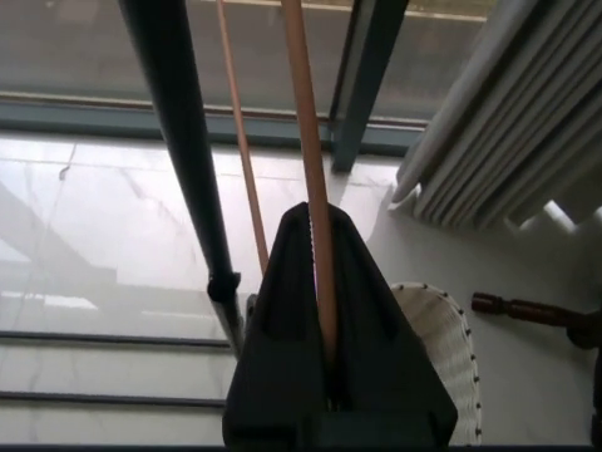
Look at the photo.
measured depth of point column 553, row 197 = 1107 millimeters
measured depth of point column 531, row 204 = 1152 millimeters
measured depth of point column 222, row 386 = 1010 millimeters
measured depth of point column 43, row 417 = 945 millimeters
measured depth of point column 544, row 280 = 1208 millimeters
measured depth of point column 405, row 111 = 1286 millimeters
